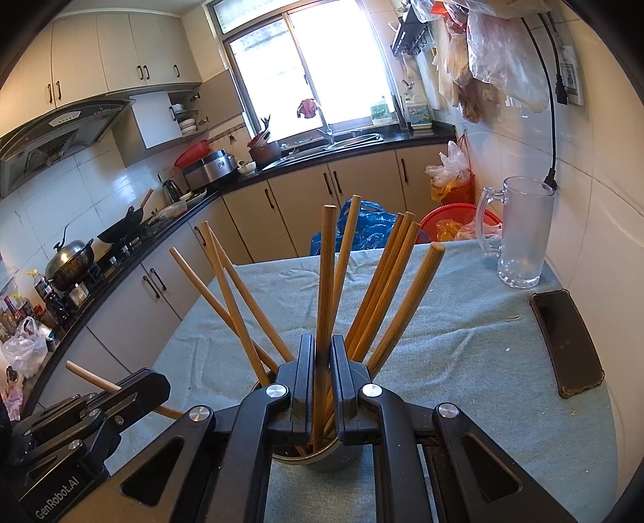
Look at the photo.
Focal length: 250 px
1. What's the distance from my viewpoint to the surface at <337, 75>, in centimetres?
That's 133.2 cm.
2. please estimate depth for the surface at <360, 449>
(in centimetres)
Looks like 19.1 cm.
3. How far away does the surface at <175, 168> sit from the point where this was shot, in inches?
Its depth is about 63.7 in.
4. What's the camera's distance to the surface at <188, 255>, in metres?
Roughly 1.176 m.
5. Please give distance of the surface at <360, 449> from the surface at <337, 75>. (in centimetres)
It comes to 198.9 cm.
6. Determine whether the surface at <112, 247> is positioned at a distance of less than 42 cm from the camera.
No
